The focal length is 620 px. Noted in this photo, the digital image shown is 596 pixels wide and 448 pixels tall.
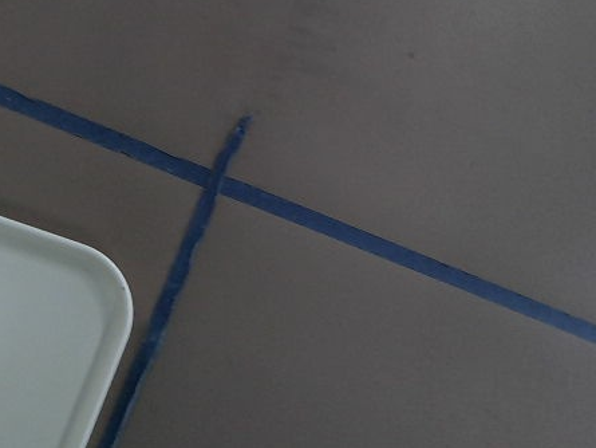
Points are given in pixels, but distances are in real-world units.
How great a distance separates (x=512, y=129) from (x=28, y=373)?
290 mm

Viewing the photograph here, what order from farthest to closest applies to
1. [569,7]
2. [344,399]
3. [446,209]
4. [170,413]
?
1. [569,7]
2. [446,209]
3. [344,399]
4. [170,413]

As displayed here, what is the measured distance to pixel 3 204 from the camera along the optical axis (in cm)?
28.9

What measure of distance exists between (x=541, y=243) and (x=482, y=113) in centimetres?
8.1

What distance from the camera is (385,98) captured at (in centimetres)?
34.8

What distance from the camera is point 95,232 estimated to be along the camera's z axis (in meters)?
0.30

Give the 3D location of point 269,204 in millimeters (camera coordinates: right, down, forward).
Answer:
(-15, -10, 325)

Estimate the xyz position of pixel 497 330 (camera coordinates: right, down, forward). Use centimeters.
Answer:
(10.9, 5.8, 35.5)

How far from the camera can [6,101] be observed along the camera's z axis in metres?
0.29

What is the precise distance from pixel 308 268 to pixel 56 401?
137 millimetres

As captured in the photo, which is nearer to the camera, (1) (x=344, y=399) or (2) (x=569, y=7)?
(1) (x=344, y=399)

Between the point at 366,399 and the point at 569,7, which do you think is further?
the point at 569,7

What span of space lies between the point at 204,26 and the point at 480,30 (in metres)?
0.16

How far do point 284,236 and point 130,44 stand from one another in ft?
0.42

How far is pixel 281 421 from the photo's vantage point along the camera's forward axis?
0.32m

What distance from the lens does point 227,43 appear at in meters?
0.33

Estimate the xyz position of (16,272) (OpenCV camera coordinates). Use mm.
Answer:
(-132, 23, 285)

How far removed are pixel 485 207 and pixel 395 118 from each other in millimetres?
71

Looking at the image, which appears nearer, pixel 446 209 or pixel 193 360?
pixel 193 360

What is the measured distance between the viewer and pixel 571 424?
0.36m

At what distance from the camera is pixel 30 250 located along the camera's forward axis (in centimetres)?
28.7

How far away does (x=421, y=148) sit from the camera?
0.35m

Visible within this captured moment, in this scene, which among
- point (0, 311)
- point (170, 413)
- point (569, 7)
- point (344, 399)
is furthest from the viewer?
point (569, 7)
